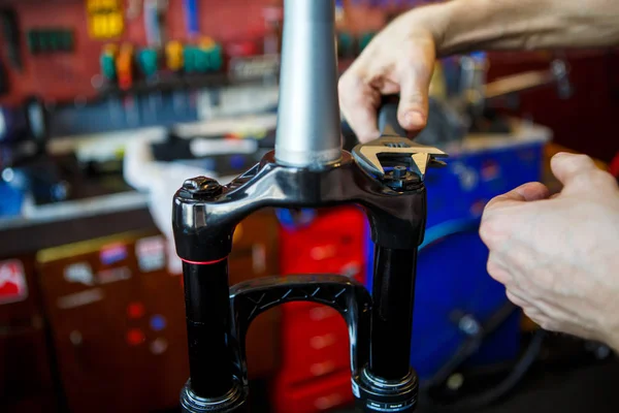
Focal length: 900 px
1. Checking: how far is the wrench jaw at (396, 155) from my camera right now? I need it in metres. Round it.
Around 0.62 metres.
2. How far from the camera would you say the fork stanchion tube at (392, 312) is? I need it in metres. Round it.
I'd estimate 0.62 metres.
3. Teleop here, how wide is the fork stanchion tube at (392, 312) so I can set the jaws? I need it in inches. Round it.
Close to 1 inch.
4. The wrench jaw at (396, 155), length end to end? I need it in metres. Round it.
About 0.06 metres, I think.
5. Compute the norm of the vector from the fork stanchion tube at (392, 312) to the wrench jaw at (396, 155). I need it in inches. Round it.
~4 inches
